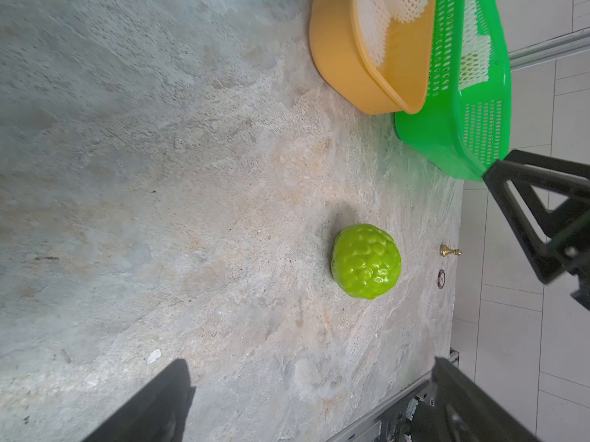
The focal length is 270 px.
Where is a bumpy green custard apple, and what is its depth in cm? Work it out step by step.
Pixel: (364, 255)
Edges: (332, 255), (400, 267)
Apparent size = √((400 − 332)² + (267 − 255)²) = 69 px
Physical size ≈ 6.9 cm
Distance = focal length × physical size ÷ apparent size = 270 × 6.9 ÷ 69 = 27.0 cm
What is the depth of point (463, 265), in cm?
71.0
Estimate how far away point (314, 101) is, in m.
0.270
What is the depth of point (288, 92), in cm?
24.4
